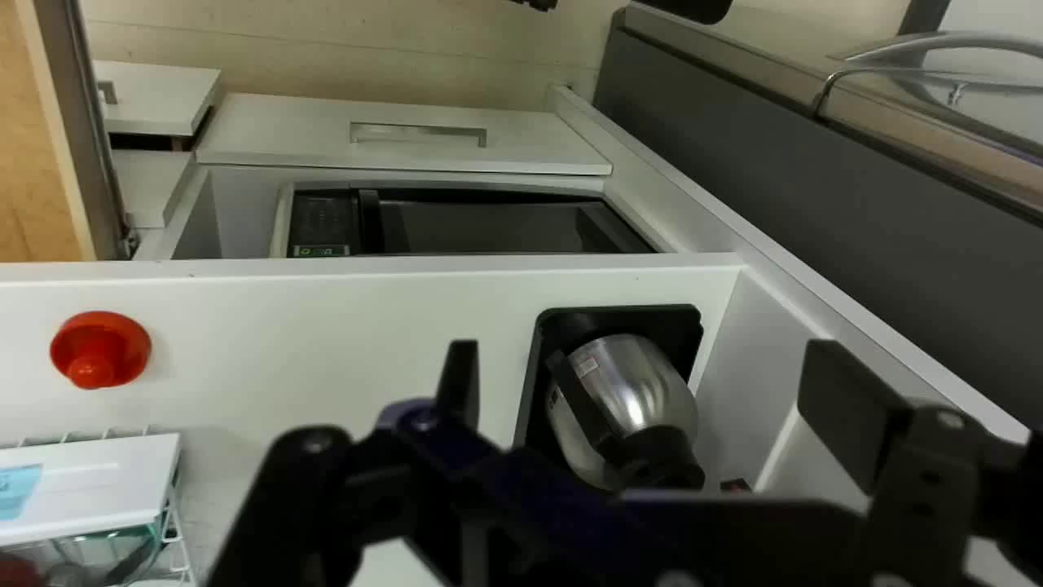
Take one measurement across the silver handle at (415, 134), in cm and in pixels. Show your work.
Actual span ~ 24.6 cm
Edges: (350, 132), (486, 138)
Apparent span = sqrt((486 - 350)**2 + (138 - 132)**2) = 136 px
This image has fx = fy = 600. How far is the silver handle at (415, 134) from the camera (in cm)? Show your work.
Distance = focal length * actual span / apparent span = 600 * 24.6 / 136 = 108.5 cm
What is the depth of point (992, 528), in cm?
11.6
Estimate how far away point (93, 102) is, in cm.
59.7
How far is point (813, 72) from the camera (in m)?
0.932
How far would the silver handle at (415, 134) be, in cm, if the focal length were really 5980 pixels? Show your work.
Distance = focal length * actual span / apparent span = 5980 * 24.6 / 136 = 1081.7 cm
